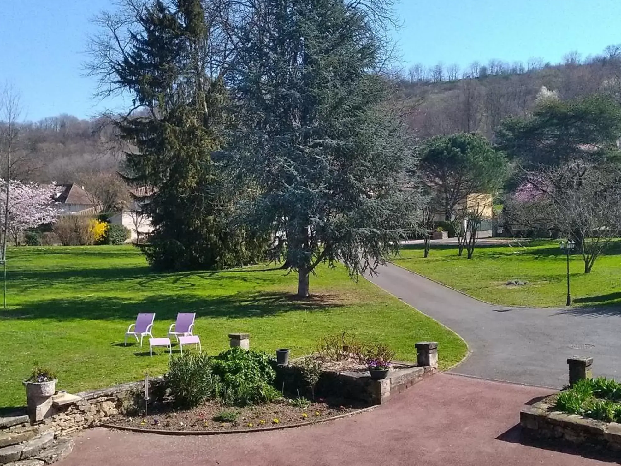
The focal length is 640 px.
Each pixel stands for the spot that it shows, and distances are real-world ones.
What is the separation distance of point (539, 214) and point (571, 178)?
5138 mm

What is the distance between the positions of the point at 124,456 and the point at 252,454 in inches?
67.4

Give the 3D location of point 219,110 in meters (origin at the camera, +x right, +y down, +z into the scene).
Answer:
(-4.15, -5.54, 29.15)

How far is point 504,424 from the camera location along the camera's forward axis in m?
9.13

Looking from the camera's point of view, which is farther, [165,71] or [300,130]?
[165,71]

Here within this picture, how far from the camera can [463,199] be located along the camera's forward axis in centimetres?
5207

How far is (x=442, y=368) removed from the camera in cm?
1240

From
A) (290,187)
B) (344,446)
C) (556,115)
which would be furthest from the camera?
(556,115)

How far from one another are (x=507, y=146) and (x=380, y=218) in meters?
40.2

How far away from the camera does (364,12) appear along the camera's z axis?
73.4ft

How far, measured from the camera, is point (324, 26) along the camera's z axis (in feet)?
68.2

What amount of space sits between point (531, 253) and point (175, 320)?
26.3 meters

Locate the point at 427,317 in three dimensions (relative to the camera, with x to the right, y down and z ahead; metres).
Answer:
(3.36, 2.43, 18.26)

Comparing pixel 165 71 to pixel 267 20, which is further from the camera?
pixel 165 71

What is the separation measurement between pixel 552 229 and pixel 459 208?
13.1 meters

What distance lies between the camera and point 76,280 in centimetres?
2801

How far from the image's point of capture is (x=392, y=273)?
31421 mm

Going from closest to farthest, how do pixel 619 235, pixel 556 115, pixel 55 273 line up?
pixel 55 273 < pixel 619 235 < pixel 556 115

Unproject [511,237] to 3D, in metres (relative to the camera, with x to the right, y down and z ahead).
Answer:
(16.48, 0.37, 52.52)

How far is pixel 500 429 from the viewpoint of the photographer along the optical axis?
8.93 metres

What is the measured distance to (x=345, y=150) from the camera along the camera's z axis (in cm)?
2050

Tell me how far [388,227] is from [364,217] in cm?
119

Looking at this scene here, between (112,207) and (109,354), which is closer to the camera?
(109,354)
